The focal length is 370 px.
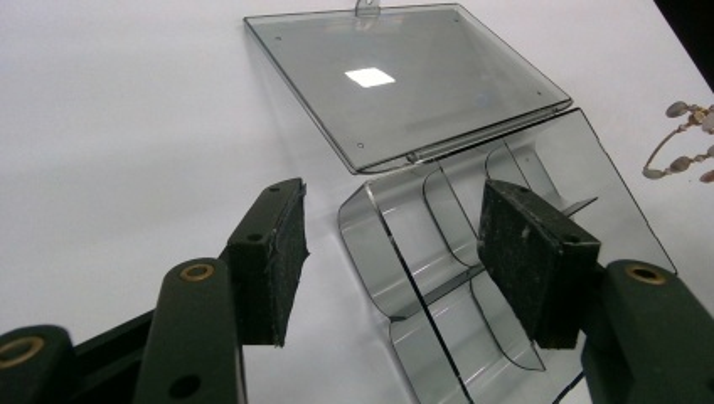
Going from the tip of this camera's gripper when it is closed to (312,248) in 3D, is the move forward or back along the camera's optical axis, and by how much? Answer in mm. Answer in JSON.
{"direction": "forward", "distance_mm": 73}

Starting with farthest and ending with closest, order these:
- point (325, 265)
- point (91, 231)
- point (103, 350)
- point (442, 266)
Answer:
1. point (442, 266)
2. point (325, 265)
3. point (91, 231)
4. point (103, 350)

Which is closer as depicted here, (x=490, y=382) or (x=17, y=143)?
(x=17, y=143)

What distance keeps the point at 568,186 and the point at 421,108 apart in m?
0.12

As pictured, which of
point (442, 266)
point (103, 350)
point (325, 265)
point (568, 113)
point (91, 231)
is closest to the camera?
point (103, 350)

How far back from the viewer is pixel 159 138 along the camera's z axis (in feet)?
0.57

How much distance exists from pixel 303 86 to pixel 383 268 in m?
0.12

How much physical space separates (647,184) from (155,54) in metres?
0.40

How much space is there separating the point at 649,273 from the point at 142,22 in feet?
0.76

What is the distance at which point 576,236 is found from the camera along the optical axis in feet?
0.25

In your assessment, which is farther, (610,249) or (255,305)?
(610,249)

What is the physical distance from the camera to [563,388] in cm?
16.2

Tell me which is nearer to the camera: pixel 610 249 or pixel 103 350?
pixel 103 350

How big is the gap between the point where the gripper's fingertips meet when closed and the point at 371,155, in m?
0.06

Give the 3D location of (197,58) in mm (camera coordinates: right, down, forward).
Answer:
(-85, -77, 194)

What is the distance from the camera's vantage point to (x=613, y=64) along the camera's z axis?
1.250 ft

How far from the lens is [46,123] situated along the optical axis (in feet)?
0.51

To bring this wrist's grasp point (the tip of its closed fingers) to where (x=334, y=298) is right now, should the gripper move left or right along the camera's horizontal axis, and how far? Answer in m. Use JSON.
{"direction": "left", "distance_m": 0.021}

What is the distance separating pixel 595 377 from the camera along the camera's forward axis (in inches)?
2.72

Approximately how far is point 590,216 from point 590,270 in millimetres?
217

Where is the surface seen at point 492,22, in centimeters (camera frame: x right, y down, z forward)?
(11.8, -15.7, 31.7)

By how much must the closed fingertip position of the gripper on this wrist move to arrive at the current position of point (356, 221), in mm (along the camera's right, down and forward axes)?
(-10, 7, 60)

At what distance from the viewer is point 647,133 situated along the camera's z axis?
1.184 feet

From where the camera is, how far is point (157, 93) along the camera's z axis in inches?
7.07

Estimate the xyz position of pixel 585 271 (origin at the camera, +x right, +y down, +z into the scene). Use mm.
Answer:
(46, 14, 74)

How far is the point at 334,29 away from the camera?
0.24 metres
